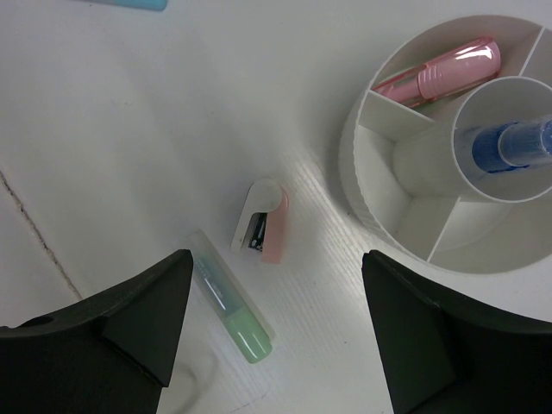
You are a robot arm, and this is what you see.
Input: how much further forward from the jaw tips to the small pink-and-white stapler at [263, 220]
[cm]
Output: 8.9 cm
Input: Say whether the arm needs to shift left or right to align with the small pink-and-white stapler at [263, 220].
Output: left
